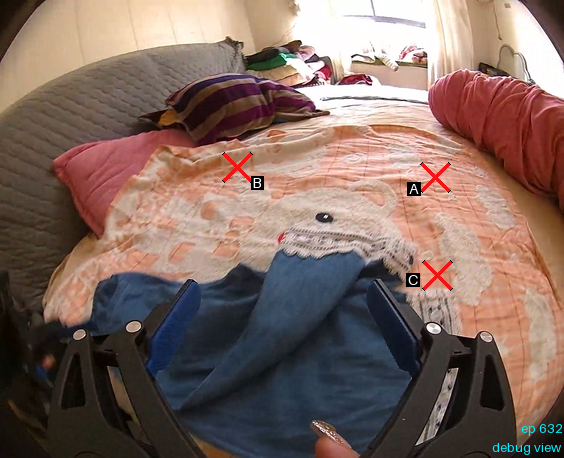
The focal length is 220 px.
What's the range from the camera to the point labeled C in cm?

23.1 cm

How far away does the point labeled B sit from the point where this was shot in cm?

55.7 cm

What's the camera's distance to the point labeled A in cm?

38.9 cm

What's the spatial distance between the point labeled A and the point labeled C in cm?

27.2 cm

